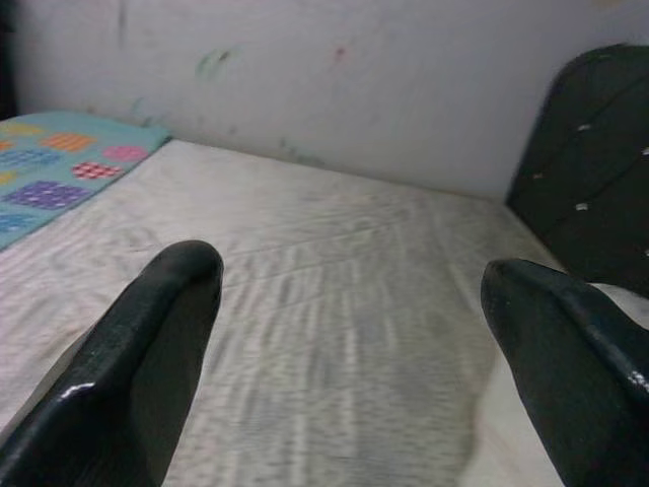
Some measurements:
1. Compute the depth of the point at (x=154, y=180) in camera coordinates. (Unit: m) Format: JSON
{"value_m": 1.106}
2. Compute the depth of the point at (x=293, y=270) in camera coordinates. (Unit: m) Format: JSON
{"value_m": 0.837}
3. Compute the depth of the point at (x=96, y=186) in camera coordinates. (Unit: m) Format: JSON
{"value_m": 1.009}
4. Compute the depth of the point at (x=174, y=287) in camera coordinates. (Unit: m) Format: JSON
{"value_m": 0.076}
